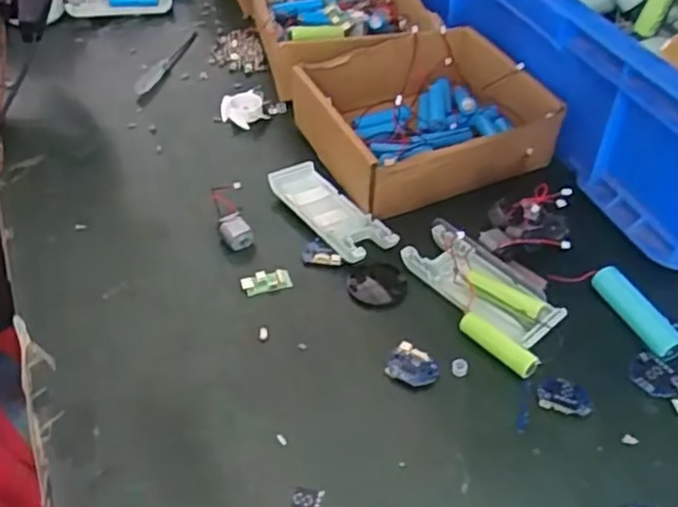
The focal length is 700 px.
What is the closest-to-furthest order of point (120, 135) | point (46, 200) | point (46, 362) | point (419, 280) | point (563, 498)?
point (563, 498), point (46, 362), point (419, 280), point (46, 200), point (120, 135)

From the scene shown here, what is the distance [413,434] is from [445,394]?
32 mm

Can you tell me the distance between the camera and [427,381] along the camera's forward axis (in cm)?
40.0

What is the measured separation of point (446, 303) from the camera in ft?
1.435

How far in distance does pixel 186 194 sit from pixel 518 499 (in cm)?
30.9

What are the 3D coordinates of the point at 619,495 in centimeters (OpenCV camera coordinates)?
(14.2, 12.2, 35.1)

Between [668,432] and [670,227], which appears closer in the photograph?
[668,432]

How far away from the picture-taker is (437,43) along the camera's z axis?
581mm

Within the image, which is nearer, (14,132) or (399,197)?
(399,197)

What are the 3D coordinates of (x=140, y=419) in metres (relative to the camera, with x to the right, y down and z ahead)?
(-0.110, 0.092, 0.384)

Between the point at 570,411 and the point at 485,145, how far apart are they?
19.3 centimetres

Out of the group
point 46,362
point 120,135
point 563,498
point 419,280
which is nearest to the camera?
point 563,498

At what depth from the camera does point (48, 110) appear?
609 millimetres

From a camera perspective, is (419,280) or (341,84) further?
(341,84)

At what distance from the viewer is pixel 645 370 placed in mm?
403

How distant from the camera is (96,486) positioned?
0.355m

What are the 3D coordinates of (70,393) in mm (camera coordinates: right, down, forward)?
(-152, 79, 395)

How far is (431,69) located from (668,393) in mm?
328

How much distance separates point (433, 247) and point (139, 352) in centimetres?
20.0

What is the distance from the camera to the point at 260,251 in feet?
1.540

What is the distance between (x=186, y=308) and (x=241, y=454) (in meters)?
0.111

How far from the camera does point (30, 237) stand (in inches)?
19.08

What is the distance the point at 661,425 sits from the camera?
0.380 meters
